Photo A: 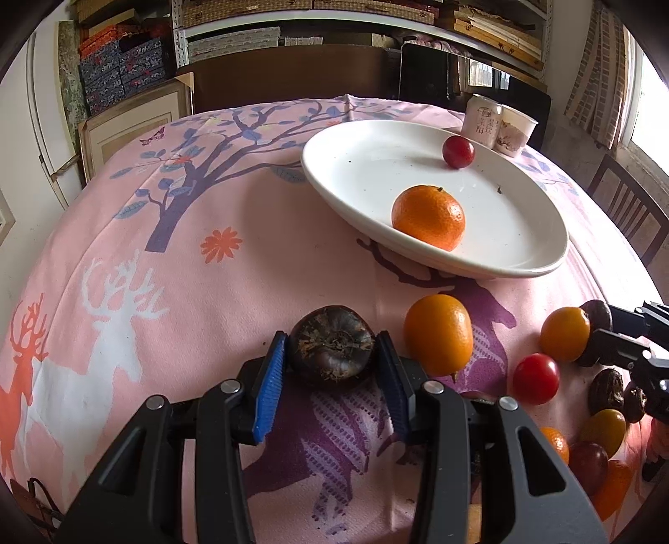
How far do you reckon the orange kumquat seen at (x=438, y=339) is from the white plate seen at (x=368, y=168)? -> 19.0 cm
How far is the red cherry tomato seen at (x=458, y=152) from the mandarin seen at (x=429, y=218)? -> 18.0 cm
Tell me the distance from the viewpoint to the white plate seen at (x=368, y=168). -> 23.9 cm
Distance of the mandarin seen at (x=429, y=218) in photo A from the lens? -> 13.1 cm
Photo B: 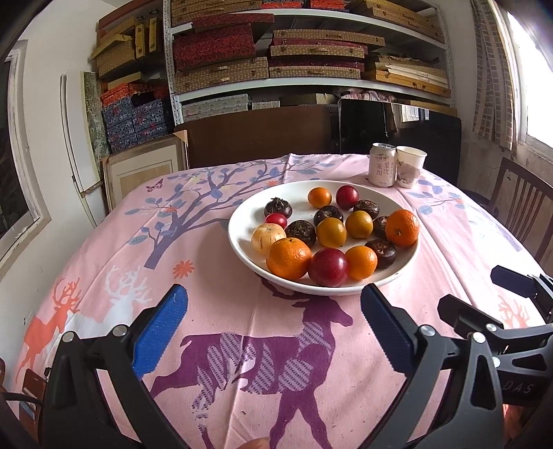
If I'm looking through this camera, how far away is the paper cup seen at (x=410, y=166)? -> 37.2 cm
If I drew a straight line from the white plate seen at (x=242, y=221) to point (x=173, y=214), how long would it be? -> 18.1 cm
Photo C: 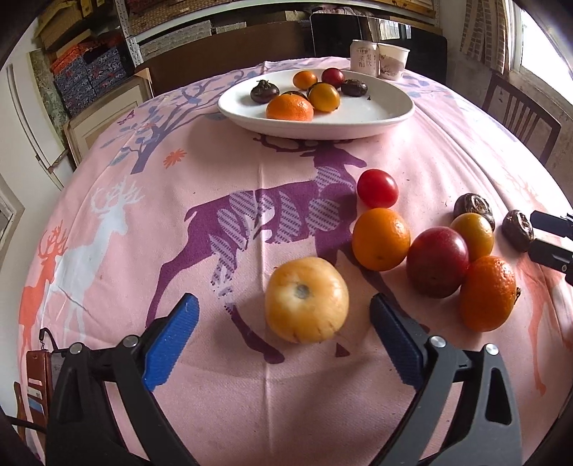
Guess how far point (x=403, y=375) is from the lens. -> 6.4 cm
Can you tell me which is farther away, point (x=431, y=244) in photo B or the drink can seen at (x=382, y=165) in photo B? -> the drink can seen at (x=382, y=165) in photo B
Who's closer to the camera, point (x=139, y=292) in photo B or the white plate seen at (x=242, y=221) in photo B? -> point (x=139, y=292) in photo B
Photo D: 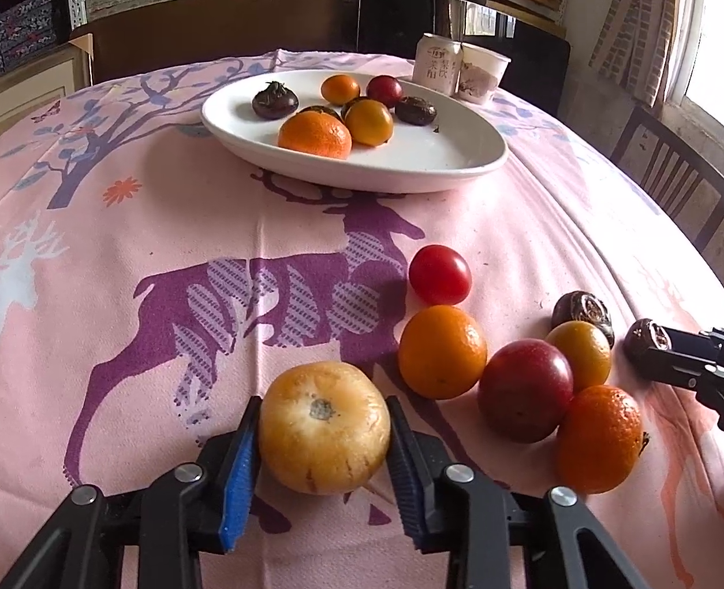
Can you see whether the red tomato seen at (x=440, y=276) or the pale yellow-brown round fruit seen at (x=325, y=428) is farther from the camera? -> the red tomato
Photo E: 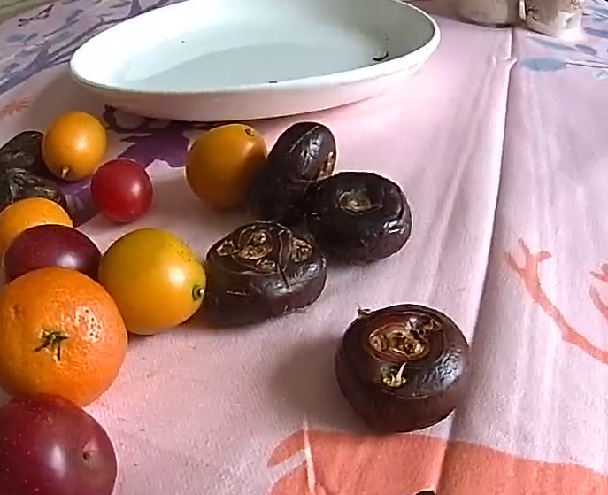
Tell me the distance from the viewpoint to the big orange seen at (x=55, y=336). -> 13.8 cm
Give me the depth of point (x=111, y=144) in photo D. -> 25.6 cm
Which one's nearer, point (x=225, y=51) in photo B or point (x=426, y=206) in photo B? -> point (x=426, y=206) in photo B
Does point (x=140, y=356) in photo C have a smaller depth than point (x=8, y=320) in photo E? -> yes
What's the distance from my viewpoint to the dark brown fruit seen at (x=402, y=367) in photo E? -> 14.7 cm
